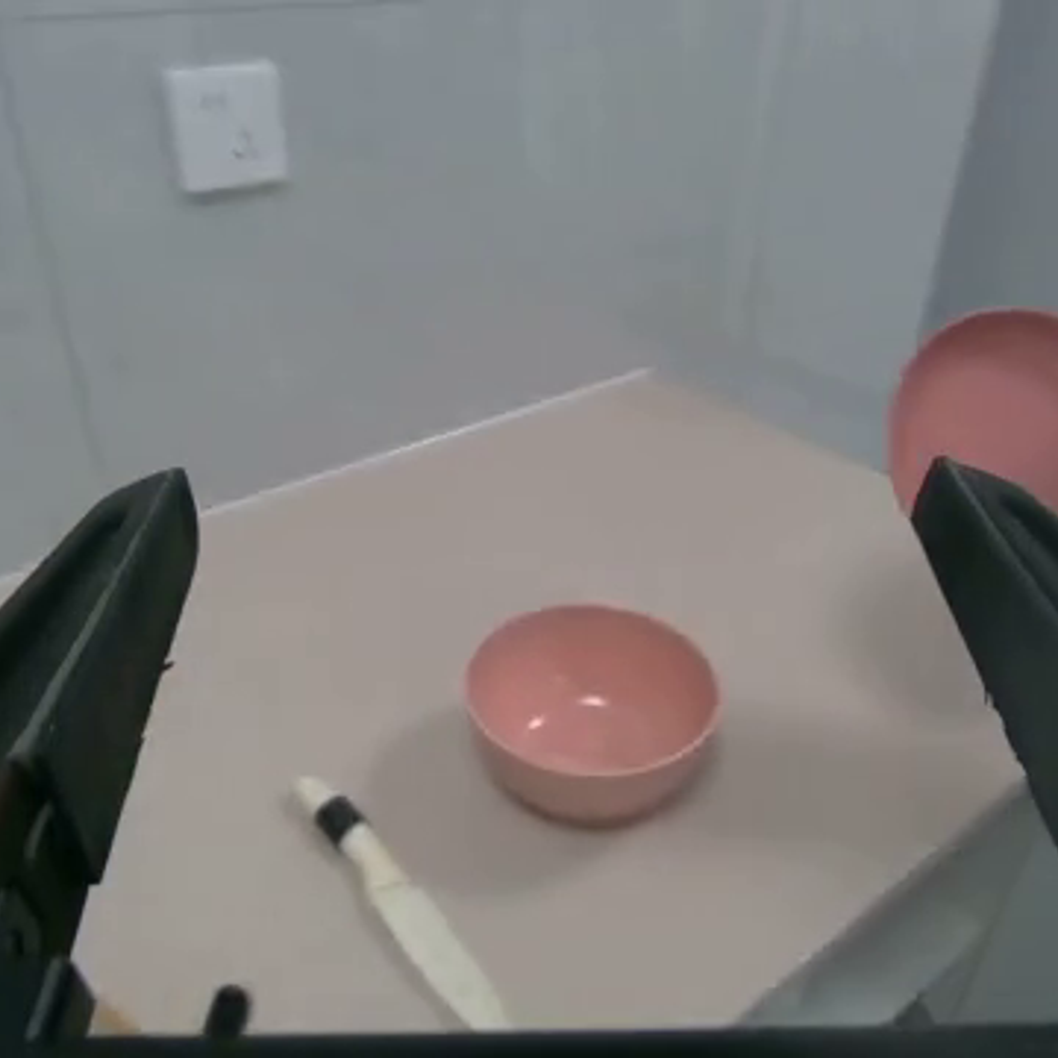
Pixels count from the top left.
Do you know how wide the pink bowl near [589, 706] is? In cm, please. It measures about 14.7 cm.
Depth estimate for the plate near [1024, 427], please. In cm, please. Its depth is about 55.7 cm.
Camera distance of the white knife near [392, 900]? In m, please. Its depth is about 0.501 m.
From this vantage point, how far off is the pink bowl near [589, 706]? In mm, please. The camera is 626 mm from the pink bowl near [589, 706].
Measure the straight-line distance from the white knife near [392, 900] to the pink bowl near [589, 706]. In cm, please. Around 18.8 cm.
